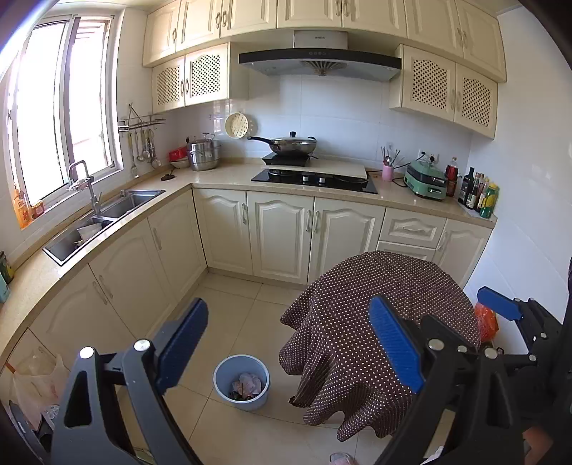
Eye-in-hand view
cloth-covered table pixel: 341,313
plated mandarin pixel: not found
pixel of the blue bin: 241,388
sensor-to-spot at 371,58 distance: 75 centimeters
range to the cabinets at 143,265: 95 centimeters
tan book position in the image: not in this picture
3D dist the spot at 274,163 to the spot at 398,106: 83 centimeters
